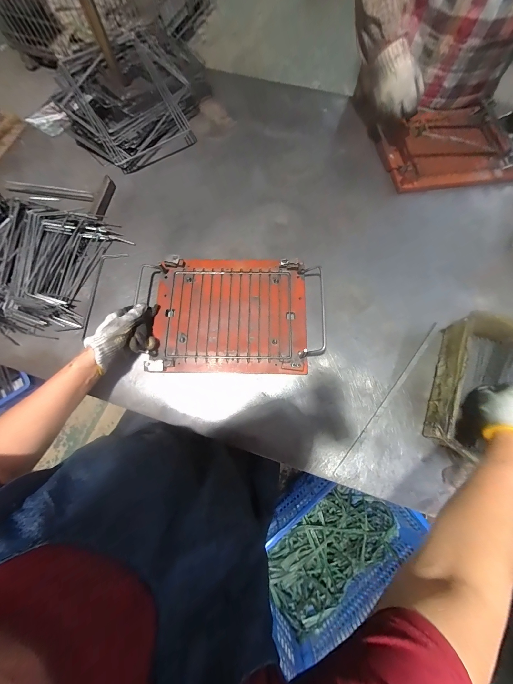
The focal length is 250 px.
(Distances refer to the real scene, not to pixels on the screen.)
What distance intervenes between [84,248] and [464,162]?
2.990ft

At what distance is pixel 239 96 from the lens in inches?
26.44

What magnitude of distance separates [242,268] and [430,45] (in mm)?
658

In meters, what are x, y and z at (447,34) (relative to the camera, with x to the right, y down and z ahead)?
(0.408, -0.656, 0.540)

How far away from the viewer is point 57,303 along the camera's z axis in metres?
0.505

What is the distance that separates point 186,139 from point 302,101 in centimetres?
34.5

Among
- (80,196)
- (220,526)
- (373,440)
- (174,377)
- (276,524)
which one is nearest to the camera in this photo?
(220,526)

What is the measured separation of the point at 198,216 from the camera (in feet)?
1.992

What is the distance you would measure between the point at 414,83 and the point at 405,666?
804 mm

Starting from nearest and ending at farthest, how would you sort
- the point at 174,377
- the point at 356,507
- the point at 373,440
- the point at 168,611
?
1. the point at 168,611
2. the point at 373,440
3. the point at 174,377
4. the point at 356,507

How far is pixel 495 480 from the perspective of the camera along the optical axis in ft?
0.917

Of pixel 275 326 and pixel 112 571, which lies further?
pixel 275 326

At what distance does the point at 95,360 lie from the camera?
41.6 cm

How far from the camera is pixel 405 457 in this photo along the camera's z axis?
446mm

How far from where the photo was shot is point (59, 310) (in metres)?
0.506

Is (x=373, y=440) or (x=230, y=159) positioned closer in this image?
(x=373, y=440)

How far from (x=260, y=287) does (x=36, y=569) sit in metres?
0.468

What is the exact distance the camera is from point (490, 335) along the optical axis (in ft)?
1.488

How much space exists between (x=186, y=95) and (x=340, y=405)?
2.769 feet

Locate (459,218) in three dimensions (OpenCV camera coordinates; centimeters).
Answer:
(46.3, -28.0, 57.7)

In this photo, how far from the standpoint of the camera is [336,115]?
0.684 m

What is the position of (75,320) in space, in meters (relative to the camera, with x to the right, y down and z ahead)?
(-0.371, -0.044, 0.520)

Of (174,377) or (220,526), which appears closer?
(220,526)
